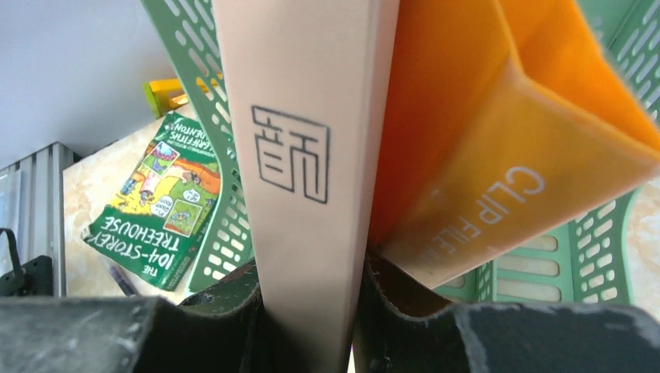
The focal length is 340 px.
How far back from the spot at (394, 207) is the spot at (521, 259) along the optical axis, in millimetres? Around 220 mm.
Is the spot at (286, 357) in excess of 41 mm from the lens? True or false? True.
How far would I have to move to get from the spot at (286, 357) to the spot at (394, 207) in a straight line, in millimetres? Around 54 mm.
